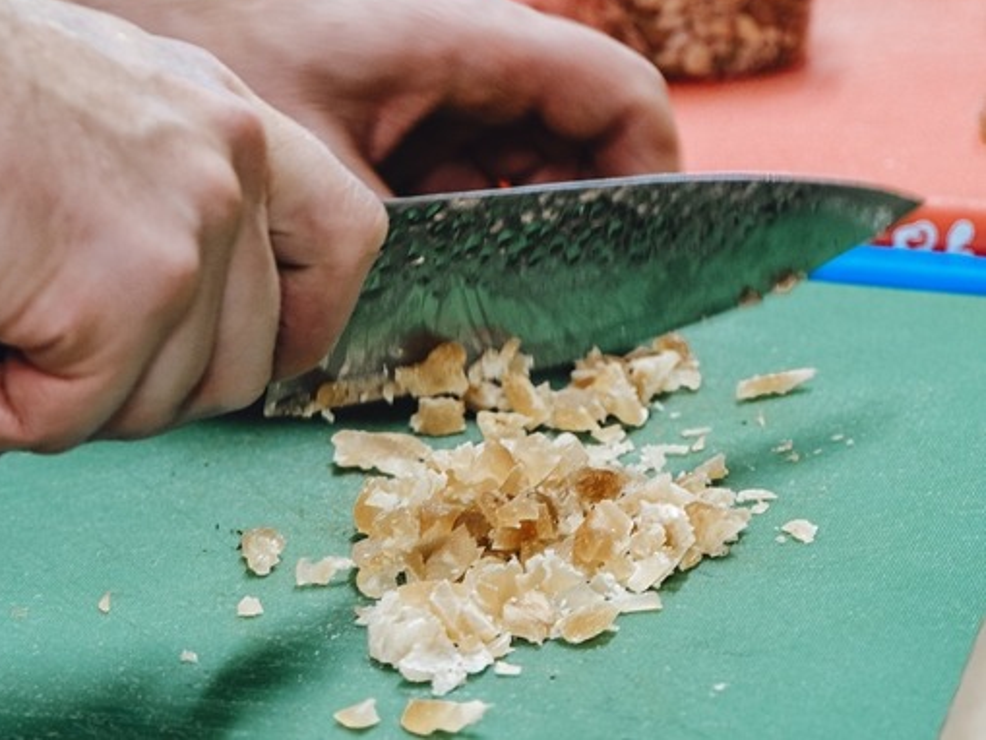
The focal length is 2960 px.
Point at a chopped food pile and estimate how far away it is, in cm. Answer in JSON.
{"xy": [520, 512], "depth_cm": 70.8}
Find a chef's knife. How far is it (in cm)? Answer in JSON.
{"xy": [411, 281], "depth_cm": 75.4}
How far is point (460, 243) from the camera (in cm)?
75.5
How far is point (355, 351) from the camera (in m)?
0.766
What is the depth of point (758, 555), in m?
0.710
